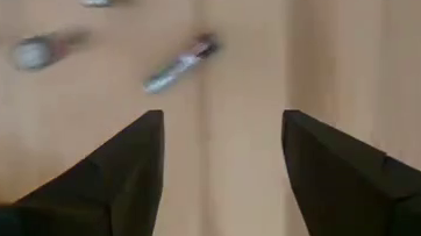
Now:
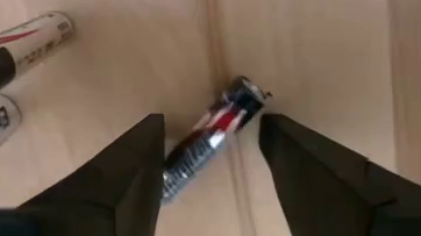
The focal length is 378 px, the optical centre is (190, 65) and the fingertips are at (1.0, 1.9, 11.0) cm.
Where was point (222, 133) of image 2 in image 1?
[198, 57]
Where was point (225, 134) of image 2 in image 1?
[197, 58]
